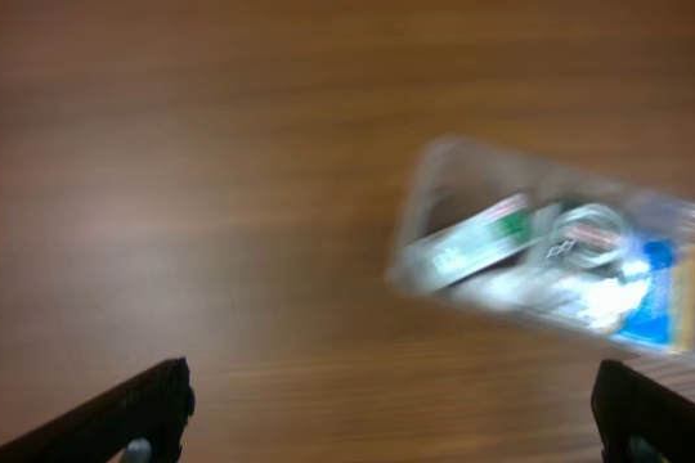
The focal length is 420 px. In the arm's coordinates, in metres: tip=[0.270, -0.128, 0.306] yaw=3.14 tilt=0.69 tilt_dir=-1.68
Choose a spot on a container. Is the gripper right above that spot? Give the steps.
Container: pixel (541, 243)
Going straight down, the gripper lands at: (366, 341)
Gap right in the picture ≈ 0.165 m
Gap up in the picture ≈ 0.093 m
Picture right, in the arm's axes = (cos(yaw), sin(yaw)) = (cos(3.14), sin(3.14)) = (-1.000, 0.002)
Picture up, in the arm's axes = (-sin(yaw), cos(yaw)) = (-0.002, -1.000)
Move = gap right * picture right + gap up * picture up = 0.165 * (-1.000, 0.002) + 0.093 * (-0.002, -1.000) = (-0.165, -0.093) m
New position = tip + move = (0.270, -0.128) + (-0.165, -0.093) = (0.105, -0.221) m
Distance to move = sqrt((-0.165)^2 + (-0.093)^2) = 0.189 m
Lined up (within 0.02 m)? 0.189 >= 0.02, so no
